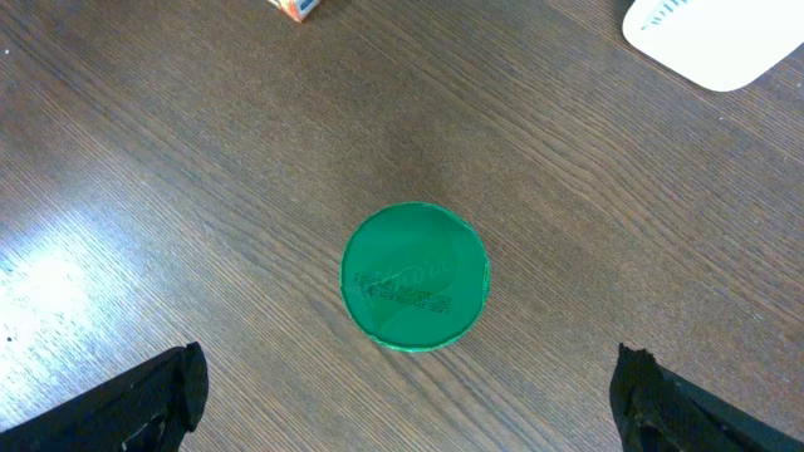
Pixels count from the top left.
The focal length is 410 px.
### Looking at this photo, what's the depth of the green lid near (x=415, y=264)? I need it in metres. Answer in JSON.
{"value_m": 0.178}

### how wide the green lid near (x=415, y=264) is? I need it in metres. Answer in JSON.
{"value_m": 0.065}

